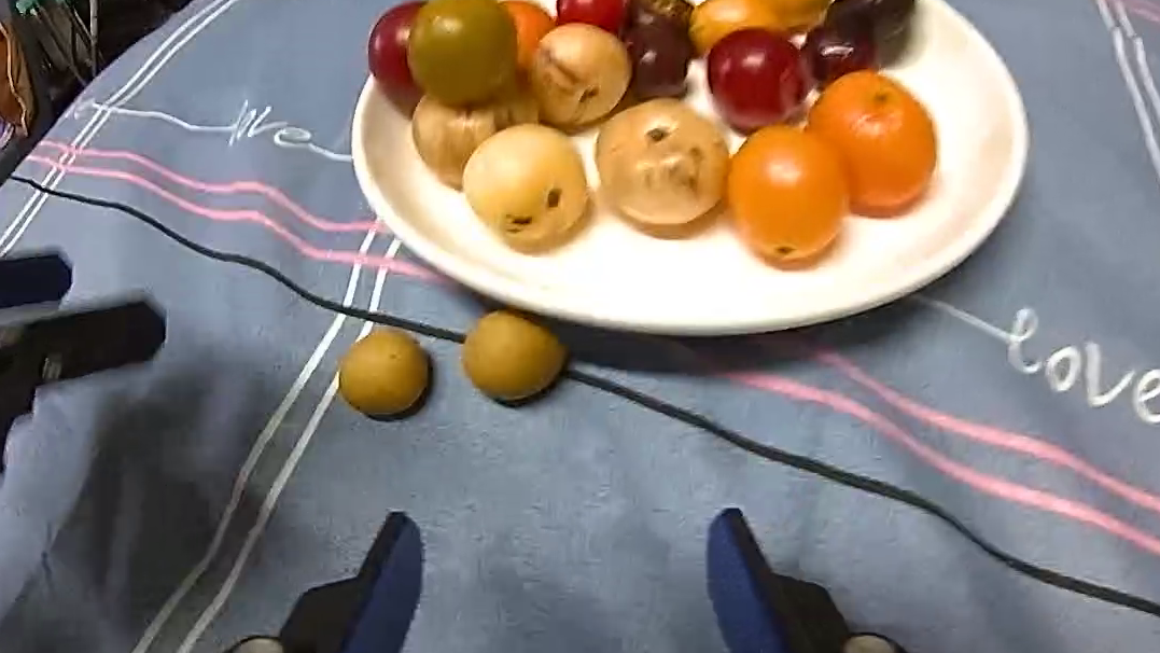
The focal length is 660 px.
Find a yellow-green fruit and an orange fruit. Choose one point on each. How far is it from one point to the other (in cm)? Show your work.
Yellow-green fruit: pixel (512, 357), depth ≈ 18.0 cm
Orange fruit: pixel (871, 119), depth ≈ 17.9 cm
Offset across the image ≈ 13.1 cm
Depth offset = 18.0 − 17.9 = 0.1 cm
Distance = √(offset across the image² + depth offset²) = √(13.1² + 0.1²) = 13.1 cm
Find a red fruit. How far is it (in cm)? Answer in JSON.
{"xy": [757, 84], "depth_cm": 21.1}
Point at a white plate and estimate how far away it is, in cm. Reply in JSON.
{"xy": [619, 279], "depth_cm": 20.3}
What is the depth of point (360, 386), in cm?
18.9
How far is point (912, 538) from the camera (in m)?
0.145
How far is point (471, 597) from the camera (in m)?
0.167
